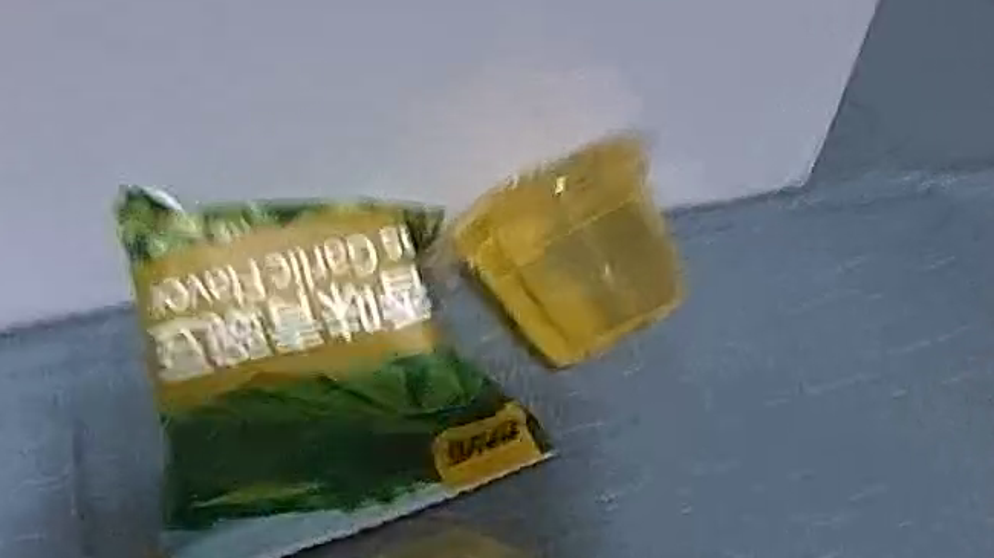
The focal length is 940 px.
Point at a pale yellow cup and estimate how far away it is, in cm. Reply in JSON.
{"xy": [569, 245], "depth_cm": 16.9}
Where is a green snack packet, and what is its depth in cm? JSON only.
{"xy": [323, 412], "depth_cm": 15.3}
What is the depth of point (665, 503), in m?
0.16
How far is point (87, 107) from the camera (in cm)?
14.2
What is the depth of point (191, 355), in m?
0.15
